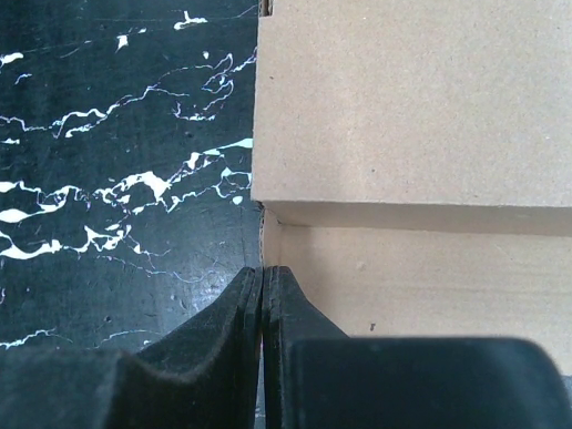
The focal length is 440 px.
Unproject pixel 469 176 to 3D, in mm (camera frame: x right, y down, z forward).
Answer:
(55, -11, 129)

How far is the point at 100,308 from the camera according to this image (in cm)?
19.8

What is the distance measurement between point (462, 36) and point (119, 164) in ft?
0.507

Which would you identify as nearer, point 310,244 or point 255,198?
point 255,198

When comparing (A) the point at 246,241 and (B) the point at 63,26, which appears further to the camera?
(B) the point at 63,26

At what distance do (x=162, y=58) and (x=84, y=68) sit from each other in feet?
0.129

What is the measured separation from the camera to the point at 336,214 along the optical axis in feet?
0.506

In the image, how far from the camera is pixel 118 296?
19.8 centimetres

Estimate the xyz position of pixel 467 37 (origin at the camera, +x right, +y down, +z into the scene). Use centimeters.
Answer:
(5.6, -5.5, 13.5)

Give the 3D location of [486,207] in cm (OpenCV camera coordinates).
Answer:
(6.1, -0.2, 13.3)

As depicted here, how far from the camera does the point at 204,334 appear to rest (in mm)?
84

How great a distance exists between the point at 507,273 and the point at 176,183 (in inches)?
5.81

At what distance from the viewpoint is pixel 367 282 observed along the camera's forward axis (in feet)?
0.595

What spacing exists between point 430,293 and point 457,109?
80 millimetres

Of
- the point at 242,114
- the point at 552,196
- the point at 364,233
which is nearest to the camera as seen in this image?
the point at 552,196

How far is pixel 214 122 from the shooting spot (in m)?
0.205

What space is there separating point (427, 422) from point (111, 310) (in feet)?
0.632

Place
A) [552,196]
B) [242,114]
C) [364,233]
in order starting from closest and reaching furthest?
[552,196]
[364,233]
[242,114]

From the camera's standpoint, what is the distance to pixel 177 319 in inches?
7.66

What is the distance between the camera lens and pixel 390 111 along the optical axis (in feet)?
0.438

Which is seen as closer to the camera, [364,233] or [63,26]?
[364,233]

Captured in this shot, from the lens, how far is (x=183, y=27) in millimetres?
212

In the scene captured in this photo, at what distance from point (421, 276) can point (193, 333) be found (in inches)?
4.72
